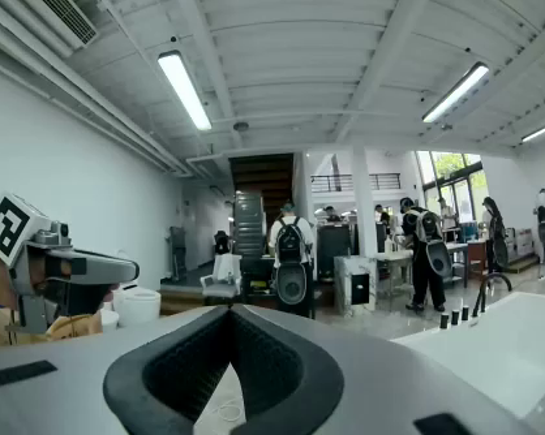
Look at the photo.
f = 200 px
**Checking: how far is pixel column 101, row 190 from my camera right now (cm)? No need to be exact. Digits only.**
189

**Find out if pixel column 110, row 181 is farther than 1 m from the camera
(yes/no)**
yes

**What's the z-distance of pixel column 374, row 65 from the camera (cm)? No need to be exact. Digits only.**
170

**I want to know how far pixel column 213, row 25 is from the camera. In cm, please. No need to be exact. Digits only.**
121

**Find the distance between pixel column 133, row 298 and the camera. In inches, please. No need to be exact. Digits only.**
76

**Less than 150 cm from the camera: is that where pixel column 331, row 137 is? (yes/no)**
no

